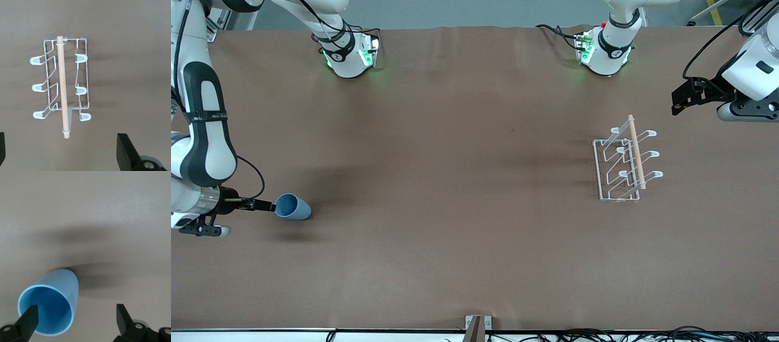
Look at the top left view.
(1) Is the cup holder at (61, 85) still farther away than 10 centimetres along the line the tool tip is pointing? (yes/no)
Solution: yes
